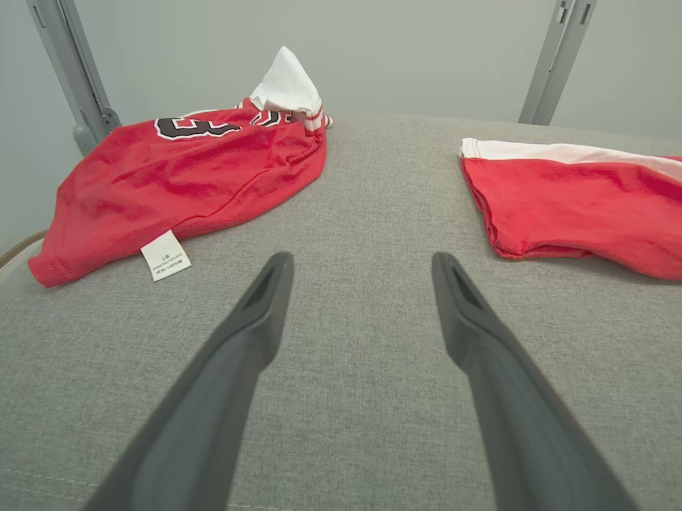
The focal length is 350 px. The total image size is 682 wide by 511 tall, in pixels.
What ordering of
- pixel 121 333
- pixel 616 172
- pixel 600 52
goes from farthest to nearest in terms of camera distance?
pixel 600 52 > pixel 616 172 > pixel 121 333

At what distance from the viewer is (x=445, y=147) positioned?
382 millimetres

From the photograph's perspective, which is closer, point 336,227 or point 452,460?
point 452,460

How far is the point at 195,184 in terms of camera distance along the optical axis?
0.912 ft

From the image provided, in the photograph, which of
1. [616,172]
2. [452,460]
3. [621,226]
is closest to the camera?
[452,460]

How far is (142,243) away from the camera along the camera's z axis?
0.25 m

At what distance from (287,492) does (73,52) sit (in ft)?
2.96

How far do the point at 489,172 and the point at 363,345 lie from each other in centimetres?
21.6

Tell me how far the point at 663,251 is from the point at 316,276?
242mm

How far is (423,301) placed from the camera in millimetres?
227

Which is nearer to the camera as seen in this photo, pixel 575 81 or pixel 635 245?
pixel 635 245

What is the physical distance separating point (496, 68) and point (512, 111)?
0.341 ft

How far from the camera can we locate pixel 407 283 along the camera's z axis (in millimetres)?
237

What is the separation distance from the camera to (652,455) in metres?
0.17

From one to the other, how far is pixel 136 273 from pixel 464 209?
25.8 cm

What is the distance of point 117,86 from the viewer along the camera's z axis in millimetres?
788

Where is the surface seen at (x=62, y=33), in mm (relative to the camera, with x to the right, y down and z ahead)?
(-546, -437, 650)

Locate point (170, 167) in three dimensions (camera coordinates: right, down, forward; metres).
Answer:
(-0.138, -0.071, 0.279)

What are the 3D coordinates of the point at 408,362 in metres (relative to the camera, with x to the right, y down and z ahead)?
(0.039, 0.062, 0.202)

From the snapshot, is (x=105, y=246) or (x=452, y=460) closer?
(x=452, y=460)

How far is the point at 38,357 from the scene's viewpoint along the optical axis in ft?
0.67

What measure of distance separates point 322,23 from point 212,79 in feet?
0.91

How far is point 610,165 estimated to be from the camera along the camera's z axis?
29.6 cm
